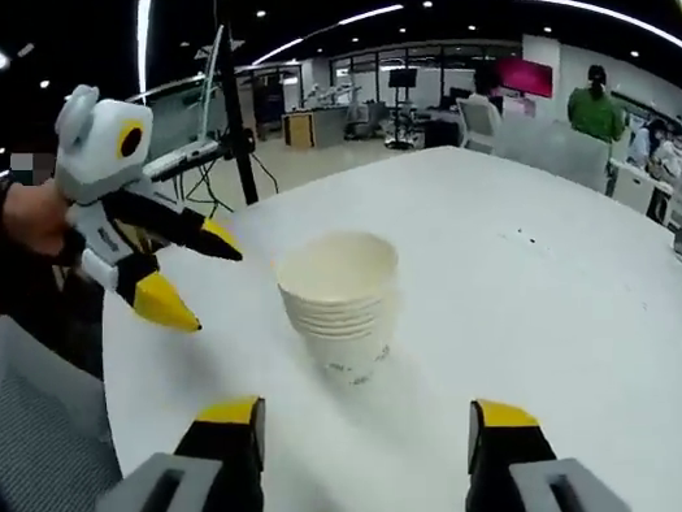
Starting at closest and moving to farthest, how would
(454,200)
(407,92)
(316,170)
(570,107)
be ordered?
(454,200) → (570,107) → (316,170) → (407,92)

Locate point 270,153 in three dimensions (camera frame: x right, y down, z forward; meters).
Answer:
(-1.363, -1.950, 4.847)

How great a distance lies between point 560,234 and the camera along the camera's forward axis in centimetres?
38.0

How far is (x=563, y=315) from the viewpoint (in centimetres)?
23.4

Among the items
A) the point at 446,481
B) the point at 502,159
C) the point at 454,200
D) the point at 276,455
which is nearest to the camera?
the point at 446,481

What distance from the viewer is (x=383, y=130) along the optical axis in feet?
16.679

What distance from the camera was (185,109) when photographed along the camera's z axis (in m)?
4.425

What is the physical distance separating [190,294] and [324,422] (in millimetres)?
260

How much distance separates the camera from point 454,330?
246 millimetres

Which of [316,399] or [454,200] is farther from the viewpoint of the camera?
[454,200]

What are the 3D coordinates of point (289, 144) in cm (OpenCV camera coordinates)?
(-108.3, -225.4, 515.4)

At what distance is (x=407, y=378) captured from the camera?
0.209 metres

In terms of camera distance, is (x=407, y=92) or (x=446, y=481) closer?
(x=446, y=481)

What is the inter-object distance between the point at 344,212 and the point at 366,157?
3.616 m

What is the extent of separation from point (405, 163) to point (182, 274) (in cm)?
67.4

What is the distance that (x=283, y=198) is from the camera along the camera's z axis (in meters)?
0.595

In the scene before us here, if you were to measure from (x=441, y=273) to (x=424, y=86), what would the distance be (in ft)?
19.134

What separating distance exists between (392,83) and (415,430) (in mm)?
4497

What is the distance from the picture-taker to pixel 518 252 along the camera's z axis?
34.4 centimetres

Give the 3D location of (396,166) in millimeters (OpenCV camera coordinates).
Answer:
(155, -255, 737)

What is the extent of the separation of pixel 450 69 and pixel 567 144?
16.649ft

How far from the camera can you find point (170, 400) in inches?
7.82
